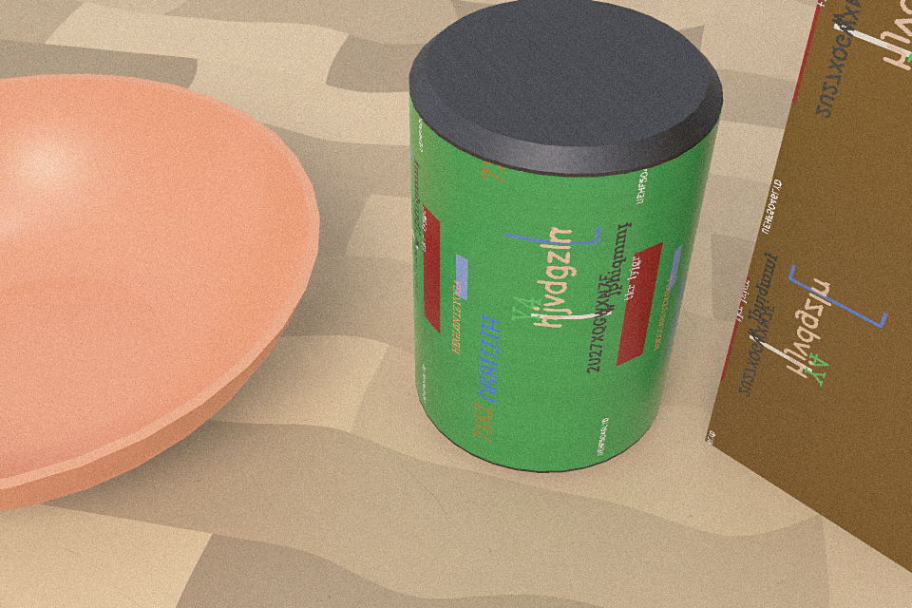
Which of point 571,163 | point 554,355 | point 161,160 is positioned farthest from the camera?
point 161,160

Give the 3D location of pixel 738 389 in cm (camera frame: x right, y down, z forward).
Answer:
(7.6, 2.3, 29.5)

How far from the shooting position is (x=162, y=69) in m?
0.461

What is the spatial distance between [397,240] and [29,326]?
0.122 m

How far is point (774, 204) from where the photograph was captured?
255mm

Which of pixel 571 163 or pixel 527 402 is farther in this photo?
pixel 527 402

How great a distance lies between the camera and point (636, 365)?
0.929 ft

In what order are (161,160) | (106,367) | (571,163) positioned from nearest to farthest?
(571,163)
(106,367)
(161,160)

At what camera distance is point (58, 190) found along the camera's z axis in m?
0.370

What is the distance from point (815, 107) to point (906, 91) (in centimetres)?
2.1

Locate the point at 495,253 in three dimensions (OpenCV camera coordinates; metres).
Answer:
(0.009, -0.012, 0.253)

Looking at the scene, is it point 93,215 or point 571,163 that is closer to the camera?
point 571,163

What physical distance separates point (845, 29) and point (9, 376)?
0.816ft

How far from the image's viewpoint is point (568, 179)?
0.767 feet

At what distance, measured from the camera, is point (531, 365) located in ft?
0.899

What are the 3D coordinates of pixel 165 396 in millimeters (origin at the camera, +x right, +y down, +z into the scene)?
(-85, 27, 321)

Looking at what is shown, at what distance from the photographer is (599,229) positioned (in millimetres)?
244

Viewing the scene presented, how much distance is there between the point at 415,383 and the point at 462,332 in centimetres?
5.2

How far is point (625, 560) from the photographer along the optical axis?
287mm

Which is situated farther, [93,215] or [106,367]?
[93,215]

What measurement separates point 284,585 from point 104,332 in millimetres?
109

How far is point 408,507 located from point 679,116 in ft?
0.421

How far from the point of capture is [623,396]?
289mm
